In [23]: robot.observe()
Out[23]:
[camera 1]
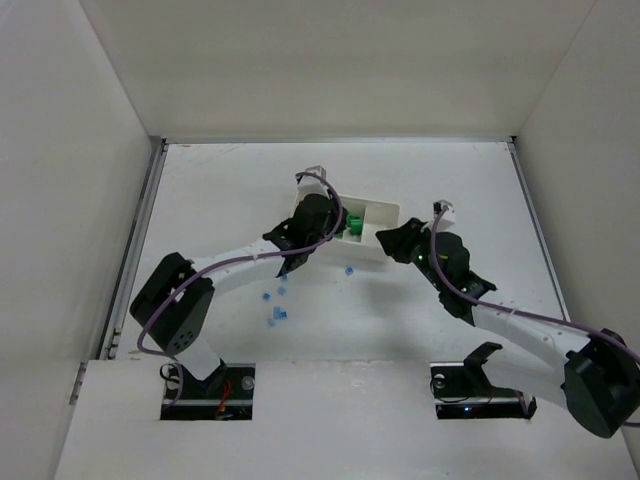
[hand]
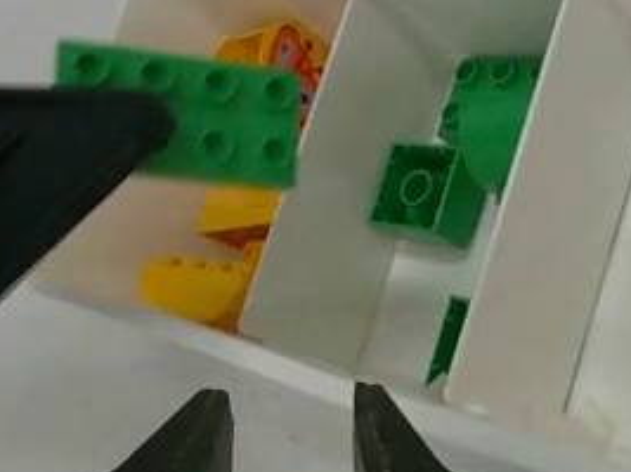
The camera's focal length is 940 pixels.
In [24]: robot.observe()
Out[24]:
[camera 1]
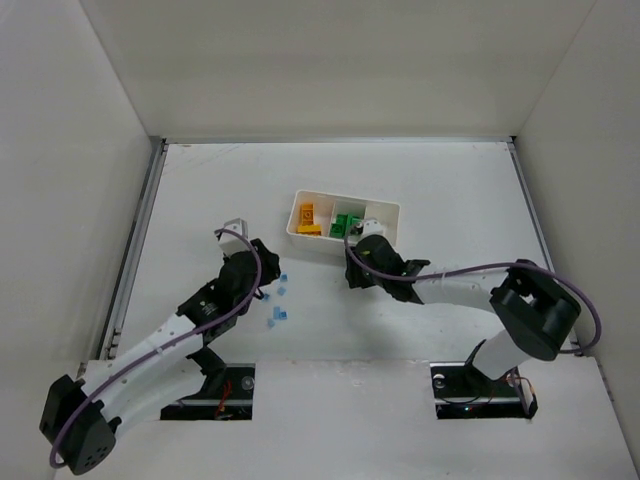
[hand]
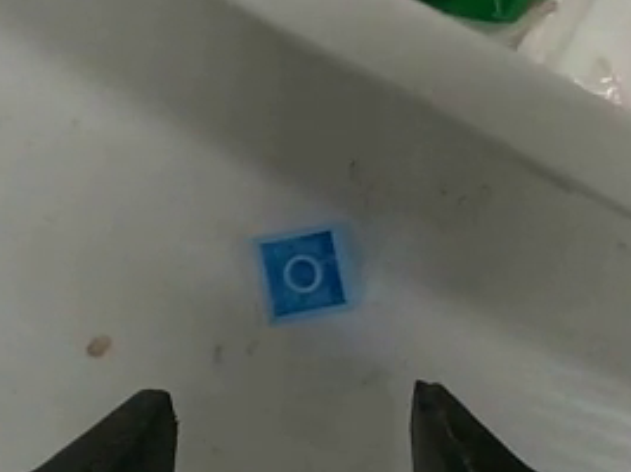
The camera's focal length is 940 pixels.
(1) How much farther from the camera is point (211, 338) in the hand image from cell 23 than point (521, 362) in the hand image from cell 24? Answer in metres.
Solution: 0.104 m
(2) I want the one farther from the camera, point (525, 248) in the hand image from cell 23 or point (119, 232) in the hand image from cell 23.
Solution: Point (119, 232) in the hand image from cell 23
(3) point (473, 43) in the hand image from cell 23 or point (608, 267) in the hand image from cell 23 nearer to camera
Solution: Point (608, 267) in the hand image from cell 23
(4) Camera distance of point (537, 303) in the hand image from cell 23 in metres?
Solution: 0.262 m
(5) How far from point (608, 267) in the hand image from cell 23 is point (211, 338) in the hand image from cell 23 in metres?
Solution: 0.125 m
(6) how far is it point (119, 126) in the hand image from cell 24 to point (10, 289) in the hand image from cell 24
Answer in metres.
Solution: 0.040 m
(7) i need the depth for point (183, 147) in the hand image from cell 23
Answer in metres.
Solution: 0.233 m
